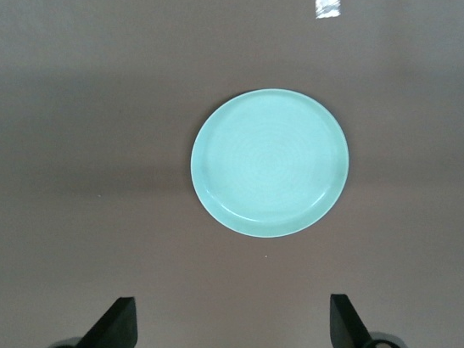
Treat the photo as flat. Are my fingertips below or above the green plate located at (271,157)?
below
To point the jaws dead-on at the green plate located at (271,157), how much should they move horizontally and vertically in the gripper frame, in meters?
right 0.029; up 0.066
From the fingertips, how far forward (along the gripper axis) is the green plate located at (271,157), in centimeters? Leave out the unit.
24.0
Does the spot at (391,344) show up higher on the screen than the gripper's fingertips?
no
